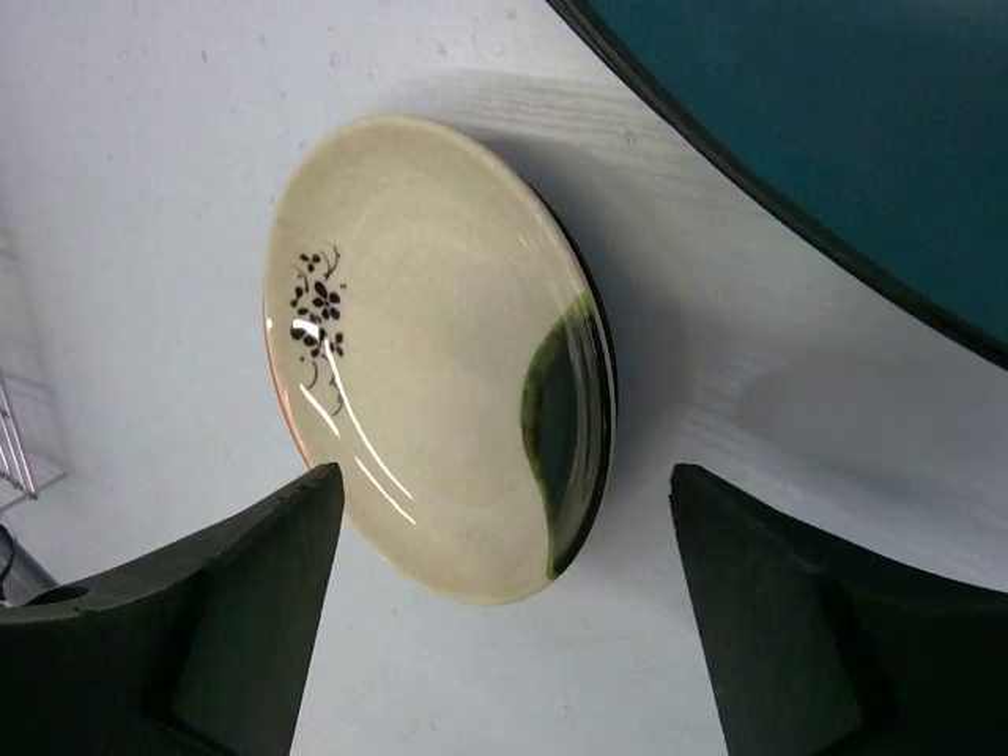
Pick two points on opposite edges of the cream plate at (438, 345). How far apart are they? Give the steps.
Real size ≈ 14.8 cm
Edge pixels: (329, 135), (551, 579)
Size in pixels = √((551 - 329)² + (579 - 135)²) = 496 px
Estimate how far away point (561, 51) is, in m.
0.167
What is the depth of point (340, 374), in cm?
23.9
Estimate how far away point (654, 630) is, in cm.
20.1
